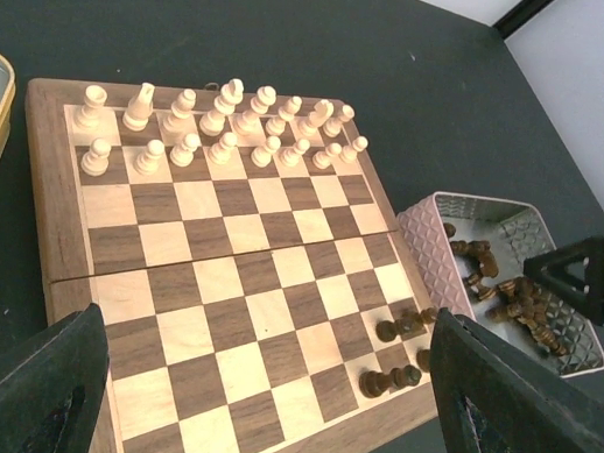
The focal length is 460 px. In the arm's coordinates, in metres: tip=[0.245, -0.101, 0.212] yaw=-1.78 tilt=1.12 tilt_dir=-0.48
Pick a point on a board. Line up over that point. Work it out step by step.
Board: pixel (233, 267)
Going straight down, the gripper lands at: (86, 430)
Error right in the image ≈ 0.070 m
Error up in the image ≈ 0.101 m
Image right, in the arm's axes = (cos(yaw), sin(yaw)) = (cos(-1.78), sin(-1.78)) = (-0.208, -0.978)
Image up, in the arm's axes = (-sin(yaw), cos(yaw)) = (0.978, -0.208)
Move = error right × image right + error up × image up = 0.070 × (-0.208, -0.978) + 0.101 × (0.978, -0.208) = (0.084, -0.089) m
Goal = tip + move = (0.245, -0.101) + (0.084, -0.089) = (0.329, -0.190) m
Length of the move = √(0.084² + (-0.089)²) = 0.122 m
Already lined up (within 0.02 m)? 0.122 ≥ 0.02, so no
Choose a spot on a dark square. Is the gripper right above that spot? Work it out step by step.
Dark square: pixel (254, 415)
Going straight down, the gripper lands at: (86, 430)
Error right in the image ≈ 0.089 m
Error up in the image ≈ 0.012 m
Image right, in the arm's axes = (cos(yaw), sin(yaw)) = (cos(-1.78), sin(-1.78)) = (-0.208, -0.978)
Image up, in the arm's axes = (-sin(yaw), cos(yaw)) = (0.978, -0.208)
Move = error right × image right + error up × image up = 0.089 × (-0.208, -0.978) + 0.012 × (0.978, -0.208) = (-0.007, -0.090) m
Goal = tip + move = (0.245, -0.101) + (-0.007, -0.090) = (0.238, -0.191) m
Length of the move = √((-0.007)² + (-0.090)²) = 0.090 m
Lined up (within 0.02 m)? 0.090 ≥ 0.02, so no
